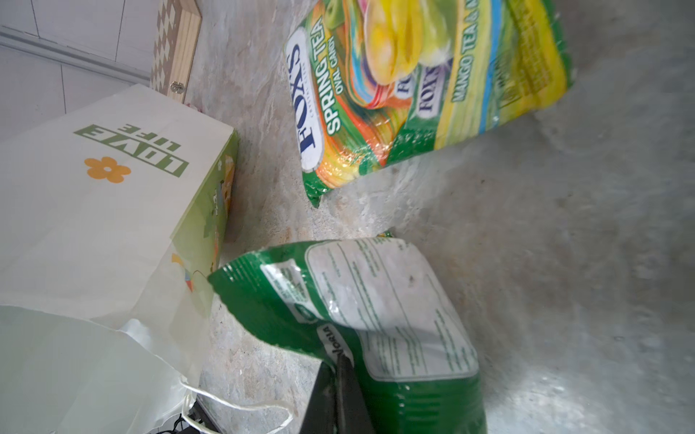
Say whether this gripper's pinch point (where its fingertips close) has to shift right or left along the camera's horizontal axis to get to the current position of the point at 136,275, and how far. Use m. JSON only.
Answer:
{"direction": "left", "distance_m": 0.119}

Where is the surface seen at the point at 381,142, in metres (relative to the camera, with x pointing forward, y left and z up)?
(0.140, -0.027, 0.049)

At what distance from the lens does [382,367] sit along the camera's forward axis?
78 mm

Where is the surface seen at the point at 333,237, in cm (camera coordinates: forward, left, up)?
(21.1, 0.2, -0.3)

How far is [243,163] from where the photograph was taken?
315 mm

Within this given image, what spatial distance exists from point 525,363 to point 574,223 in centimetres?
6.7

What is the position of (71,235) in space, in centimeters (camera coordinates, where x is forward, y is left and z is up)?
(14.2, 15.3, 0.0)

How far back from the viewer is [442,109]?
122mm

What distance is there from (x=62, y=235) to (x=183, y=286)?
70mm

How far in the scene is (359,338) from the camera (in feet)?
0.268

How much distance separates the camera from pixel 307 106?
0.169 meters

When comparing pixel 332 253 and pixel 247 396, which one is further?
pixel 247 396

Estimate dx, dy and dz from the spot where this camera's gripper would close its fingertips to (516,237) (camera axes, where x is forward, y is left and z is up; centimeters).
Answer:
(2.7, -9.1, 4.9)

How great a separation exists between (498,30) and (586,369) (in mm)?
144

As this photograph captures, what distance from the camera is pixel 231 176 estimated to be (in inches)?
12.36

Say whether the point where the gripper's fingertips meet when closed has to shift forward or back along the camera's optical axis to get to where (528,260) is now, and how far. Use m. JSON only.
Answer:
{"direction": "forward", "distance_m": 0.024}

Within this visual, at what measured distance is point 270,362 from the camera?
0.300 m

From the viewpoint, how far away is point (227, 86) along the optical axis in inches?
13.10

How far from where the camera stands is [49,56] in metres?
0.540

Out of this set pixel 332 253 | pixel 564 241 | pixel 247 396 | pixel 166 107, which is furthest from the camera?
pixel 247 396

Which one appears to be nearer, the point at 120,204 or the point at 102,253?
the point at 102,253

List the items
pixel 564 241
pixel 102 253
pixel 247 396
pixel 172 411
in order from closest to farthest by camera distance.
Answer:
1. pixel 564 241
2. pixel 102 253
3. pixel 172 411
4. pixel 247 396

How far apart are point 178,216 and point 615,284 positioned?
0.254 metres

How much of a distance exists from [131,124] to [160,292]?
16.4 centimetres

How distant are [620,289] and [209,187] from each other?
10.98 inches

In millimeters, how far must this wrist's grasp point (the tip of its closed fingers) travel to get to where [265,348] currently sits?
244

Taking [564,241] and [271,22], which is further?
[271,22]
